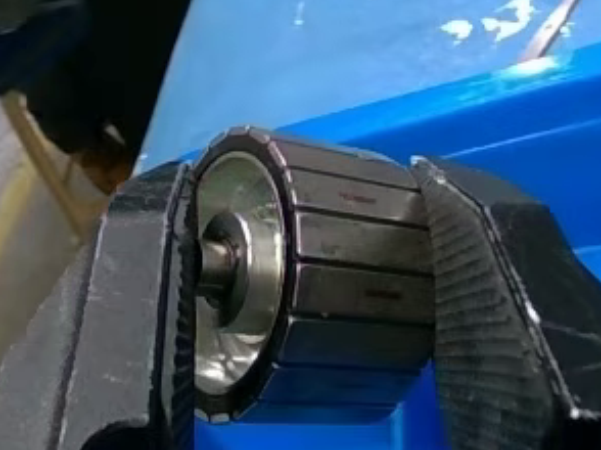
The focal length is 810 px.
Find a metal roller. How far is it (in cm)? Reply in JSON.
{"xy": [315, 256], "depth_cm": 8.7}
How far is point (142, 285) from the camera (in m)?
0.07
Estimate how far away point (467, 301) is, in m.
0.08
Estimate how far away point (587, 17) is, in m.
0.29
